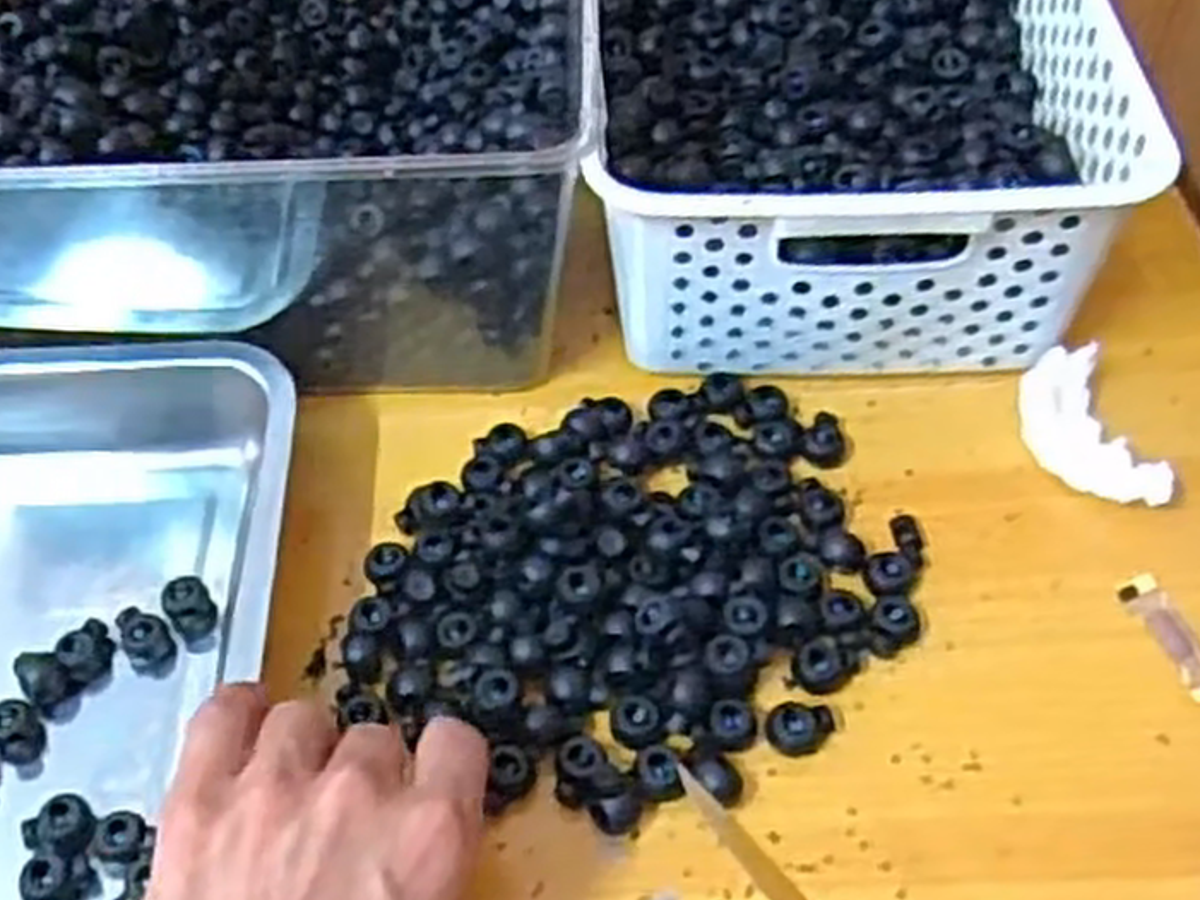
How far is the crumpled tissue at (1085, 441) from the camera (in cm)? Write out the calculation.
Endpoints: (1054, 346), (1151, 507)
True span ≈ 7.1 cm
Span in pixels = √((1151 − 1054)² + (507 − 346)²) = 188 px
Focal length ≈ 1360 px
Distance from the camera = focal length × true span / span in pixels = 1360 × 7.1 / 188 = 51.4 cm
